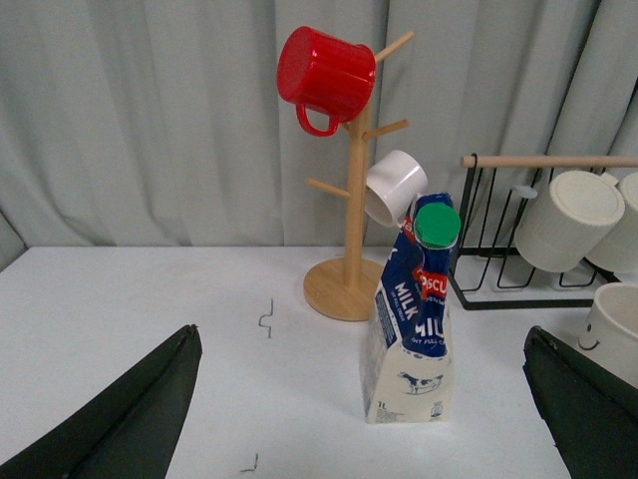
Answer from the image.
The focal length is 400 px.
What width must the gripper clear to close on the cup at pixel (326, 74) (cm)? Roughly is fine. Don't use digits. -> Nine centimetres
